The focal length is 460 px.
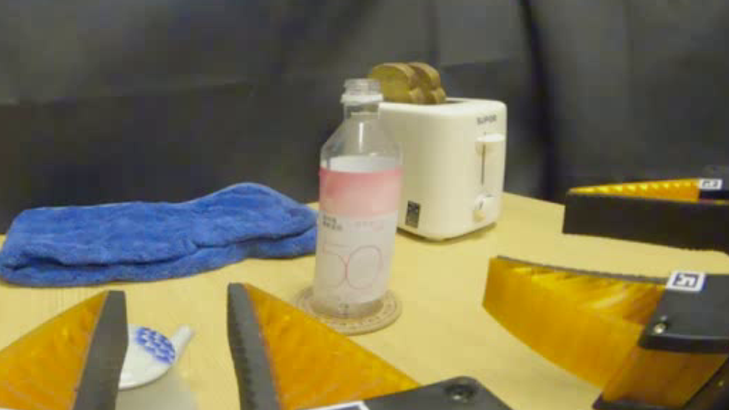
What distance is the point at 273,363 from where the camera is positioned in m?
0.11

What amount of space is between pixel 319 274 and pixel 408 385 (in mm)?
264

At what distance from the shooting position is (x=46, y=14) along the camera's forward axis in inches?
15.03

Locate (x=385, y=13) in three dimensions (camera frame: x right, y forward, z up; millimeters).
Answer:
(55, 706, 351)

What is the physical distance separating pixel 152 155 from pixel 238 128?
126 millimetres

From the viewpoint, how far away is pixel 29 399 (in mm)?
70

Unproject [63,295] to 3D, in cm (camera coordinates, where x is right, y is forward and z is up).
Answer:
(-25.4, 33.8, -10.8)

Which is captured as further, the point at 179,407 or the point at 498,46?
the point at 498,46

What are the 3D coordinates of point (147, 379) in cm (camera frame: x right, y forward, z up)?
(-8.4, 17.5, -9.4)

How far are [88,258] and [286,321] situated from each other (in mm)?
328

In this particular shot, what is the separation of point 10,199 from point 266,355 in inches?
19.99

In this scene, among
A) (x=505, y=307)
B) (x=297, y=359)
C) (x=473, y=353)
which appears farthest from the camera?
(x=473, y=353)

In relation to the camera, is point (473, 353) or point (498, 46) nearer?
point (473, 353)

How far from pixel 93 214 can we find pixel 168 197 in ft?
0.37

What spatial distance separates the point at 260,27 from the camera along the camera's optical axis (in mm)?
567

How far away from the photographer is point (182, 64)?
1.680 ft

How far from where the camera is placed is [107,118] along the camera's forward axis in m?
0.47

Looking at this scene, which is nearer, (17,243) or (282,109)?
(17,243)

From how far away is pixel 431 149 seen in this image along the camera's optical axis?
1.639 ft

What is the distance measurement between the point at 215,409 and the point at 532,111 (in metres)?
0.81

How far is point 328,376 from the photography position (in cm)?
10.3

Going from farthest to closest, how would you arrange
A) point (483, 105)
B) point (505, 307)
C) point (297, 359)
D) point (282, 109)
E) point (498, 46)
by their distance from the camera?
1. point (498, 46)
2. point (282, 109)
3. point (483, 105)
4. point (505, 307)
5. point (297, 359)

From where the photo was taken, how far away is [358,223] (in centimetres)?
33.2
